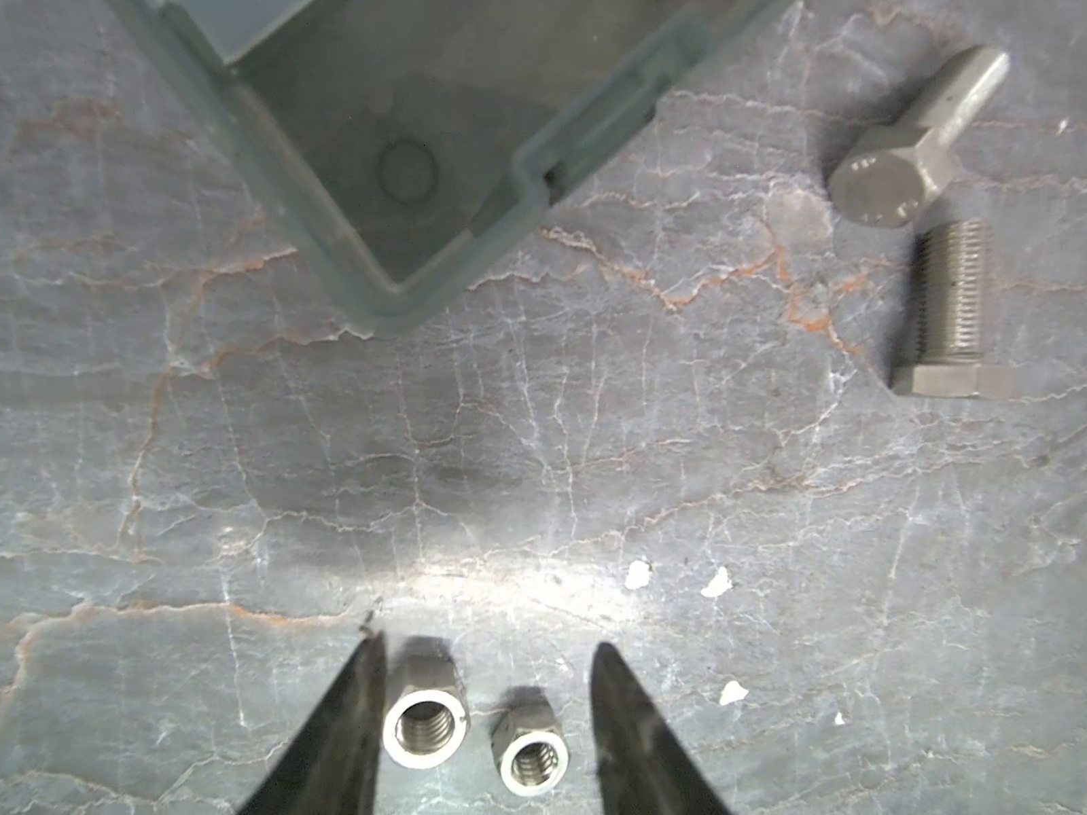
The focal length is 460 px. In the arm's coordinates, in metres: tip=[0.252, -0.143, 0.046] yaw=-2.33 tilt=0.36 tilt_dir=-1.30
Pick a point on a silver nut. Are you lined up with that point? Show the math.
Silver nut: at (529, 748)
Spot straight below the gripper: (455, 561)
Gap right in the picture ≈ 0.022 m
Gap up in the picture ≈ -0.059 m
Picture right, in the arm's axes = (cos(yaw), sin(yaw)) = (cos(-2.33), sin(-2.33)) = (-0.688, -0.725)
Picture up, in the arm's axes = (-sin(yaw), cos(yaw)) = (0.725, -0.688)
Move = gap right × picture right + gap up × picture up = 0.022 × (-0.688, -0.725) + (-0.059) × (0.725, -0.688) = (-0.058, 0.025) m
Target = tip + move = (0.252, -0.143) + (-0.058, 0.025) = (0.194, -0.118) m
Distance to move = √((-0.058)² + 0.025²) = 0.063 m
Lined up (within 0.02 m)? 0.063 ≥ 0.02, so no
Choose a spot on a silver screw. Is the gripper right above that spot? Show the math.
Silver screw: at (896, 171)
Spot straight below the gripper: (455, 561)
Gap right in the picture ≈ 0.115 m
Gap up in the picture ≈ 0.102 m
Picture right, in the arm's axes = (cos(yaw), sin(yaw)) = (cos(-2.33), sin(-2.33)) = (-0.688, -0.725)
Picture up, in the arm's axes = (-sin(yaw), cos(yaw)) = (0.725, -0.688)
Move = gap right × picture right + gap up × picture up = 0.115 × (-0.688, -0.725) + 0.102 × (0.725, -0.688) = (-0.005, -0.154) m
Target = tip + move = (0.252, -0.143) + (-0.005, -0.154) = (0.247, -0.297) m
Distance to move = √((-0.005)² + (-0.154)²) = 0.154 m
Lined up (within 0.02 m)? 0.154 ≥ 0.02, so no
